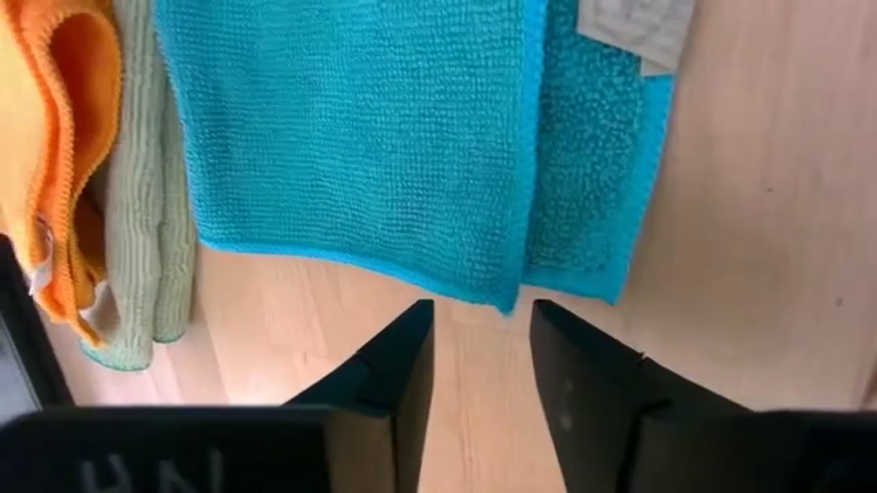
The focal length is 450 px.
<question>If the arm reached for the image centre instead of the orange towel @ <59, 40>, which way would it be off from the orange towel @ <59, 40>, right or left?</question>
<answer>Right.</answer>
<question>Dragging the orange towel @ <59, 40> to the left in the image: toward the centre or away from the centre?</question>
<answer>Away from the centre.</answer>
